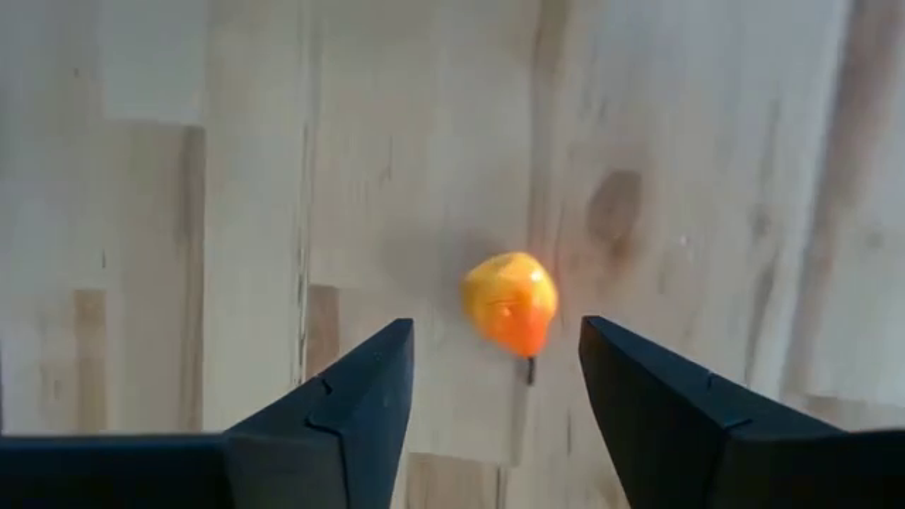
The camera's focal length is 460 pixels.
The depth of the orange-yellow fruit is 0.150 metres.
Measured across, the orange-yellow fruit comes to 0.032 metres.
